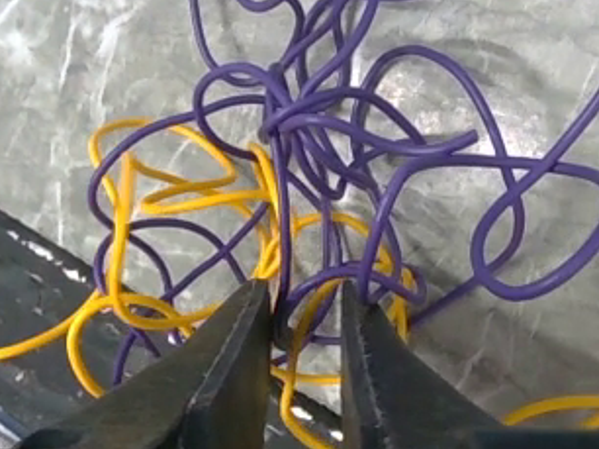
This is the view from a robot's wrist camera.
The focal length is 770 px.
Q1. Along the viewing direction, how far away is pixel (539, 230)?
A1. 14.5 centimeters

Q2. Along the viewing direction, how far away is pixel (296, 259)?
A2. 17.3 centimeters

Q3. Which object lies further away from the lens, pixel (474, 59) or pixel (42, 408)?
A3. pixel (42, 408)

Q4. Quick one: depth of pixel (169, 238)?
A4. 19.6 centimeters

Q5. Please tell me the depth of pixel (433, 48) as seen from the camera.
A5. 14.9 centimeters

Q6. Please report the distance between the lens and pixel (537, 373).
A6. 15.2 centimeters

